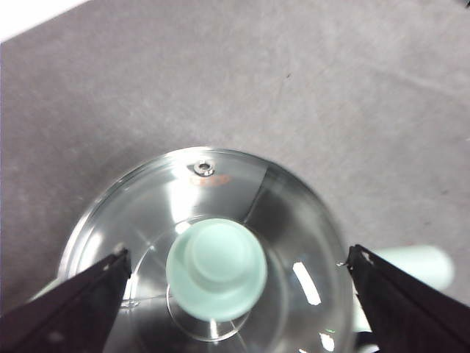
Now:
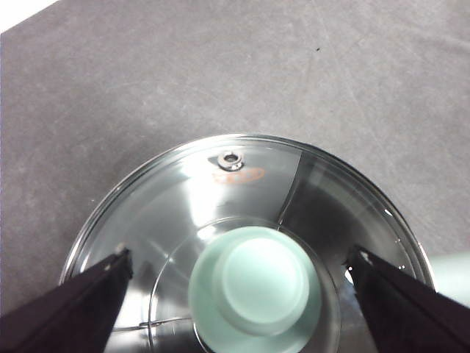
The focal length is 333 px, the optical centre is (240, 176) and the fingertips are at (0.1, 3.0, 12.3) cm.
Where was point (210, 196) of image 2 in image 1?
[186, 196]
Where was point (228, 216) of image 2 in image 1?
[201, 214]
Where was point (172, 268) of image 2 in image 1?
[152, 257]
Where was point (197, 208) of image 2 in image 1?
[176, 206]
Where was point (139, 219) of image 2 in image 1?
[128, 213]
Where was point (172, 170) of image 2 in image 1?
[156, 174]
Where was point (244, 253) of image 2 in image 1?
[208, 233]
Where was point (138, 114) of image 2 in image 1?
[125, 123]
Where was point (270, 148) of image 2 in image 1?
[237, 160]
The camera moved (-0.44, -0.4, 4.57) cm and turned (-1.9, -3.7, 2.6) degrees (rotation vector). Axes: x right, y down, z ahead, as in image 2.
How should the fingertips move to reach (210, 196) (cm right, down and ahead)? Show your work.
In image 1: (186, 196)
Lens distortion: small
Corrected for the turn = (186, 196) rotated by (1.9, 3.7, -2.6) degrees = (209, 187)
Parallax in y = 187 - 196 = -9 px, too small to triangulate
Estimated depth ~ 18.7 cm
Right of the camera = (x - centre x) * depth / focal length = (210 - 240) * 18.7 / 333 = -1.7 cm
Down from the camera = (y - centre y) * depth / focal length = (196 - 176) * 18.7 / 333 = 1.1 cm
From the fingertips = (right, down, depth) - fingertips = (-1.7, 1.1, 18.7) - (0.1, 3.0, 12.3) = (-1.8, -1.9, 6.4) cm
Between the fingers? no
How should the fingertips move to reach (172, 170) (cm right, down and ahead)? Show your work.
In image 1: (156, 174)
Lens distortion: small
Corrected for the turn = (156, 174) rotated by (1.9, 3.7, -2.6) degrees = (178, 166)
Parallax in x = 178 - 172 = 6 px, too small to triangulate
Estimated depth ~ 16.6 cm
Right of the camera = (x - centre x) * depth / focal length = (172 - 240) * 16.6 / 333 = -3.4 cm
Down from the camera = (y - centre y) * depth / focal length = (170 - 176) * 16.6 / 333 = -0.3 cm
From the fingertips = (right, down, depth) - fingertips = (-3.4, -0.3, 16.6) - (0.1, 3.0, 12.3) = (-3.5, -3.3, 4.3) cm
Between the fingers? no
